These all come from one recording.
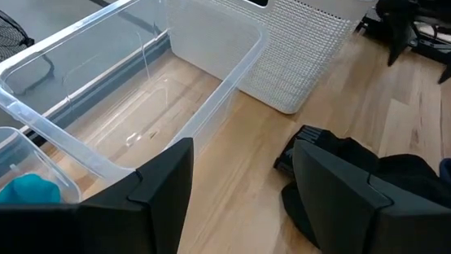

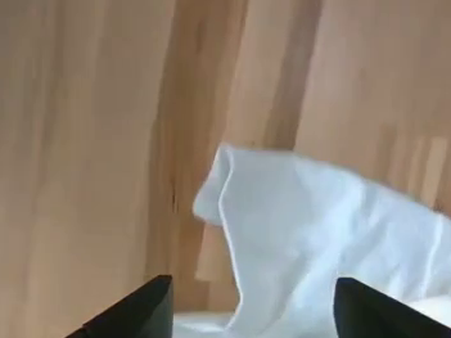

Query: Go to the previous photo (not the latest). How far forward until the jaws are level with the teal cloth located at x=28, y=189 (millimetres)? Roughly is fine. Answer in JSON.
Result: {"answer_mm": 149}
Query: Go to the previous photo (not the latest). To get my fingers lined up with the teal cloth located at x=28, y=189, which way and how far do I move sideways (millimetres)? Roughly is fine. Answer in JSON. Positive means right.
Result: {"right_mm": -228}
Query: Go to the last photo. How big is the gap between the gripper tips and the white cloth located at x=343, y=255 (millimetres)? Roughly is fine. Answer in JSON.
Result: {"answer_mm": 155}
